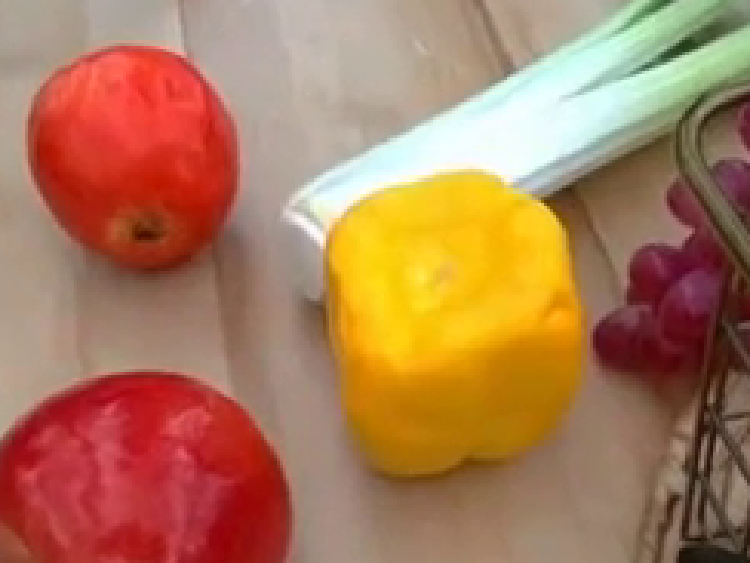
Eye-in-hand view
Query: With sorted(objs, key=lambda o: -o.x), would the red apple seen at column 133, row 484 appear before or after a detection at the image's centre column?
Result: After
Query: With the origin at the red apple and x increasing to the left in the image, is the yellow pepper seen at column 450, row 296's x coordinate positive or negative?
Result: Negative
